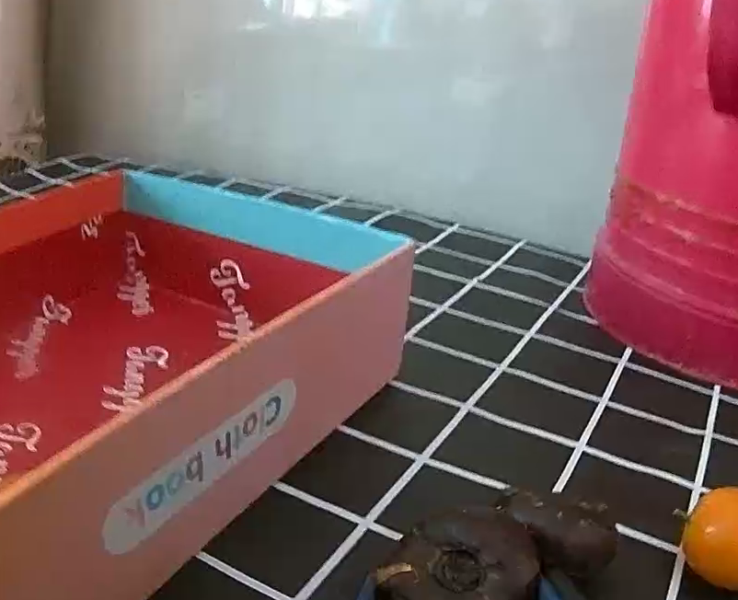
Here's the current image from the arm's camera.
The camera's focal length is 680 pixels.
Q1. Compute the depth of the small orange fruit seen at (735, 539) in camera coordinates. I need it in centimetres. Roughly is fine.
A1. 16

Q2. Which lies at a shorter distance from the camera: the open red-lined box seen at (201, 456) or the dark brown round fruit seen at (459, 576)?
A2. dark brown round fruit

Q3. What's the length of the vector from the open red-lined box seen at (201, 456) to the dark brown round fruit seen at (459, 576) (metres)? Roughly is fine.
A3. 0.07

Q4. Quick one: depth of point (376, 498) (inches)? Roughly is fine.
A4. 8

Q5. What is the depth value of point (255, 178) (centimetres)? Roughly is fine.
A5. 58

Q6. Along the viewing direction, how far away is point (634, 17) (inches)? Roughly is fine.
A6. 16

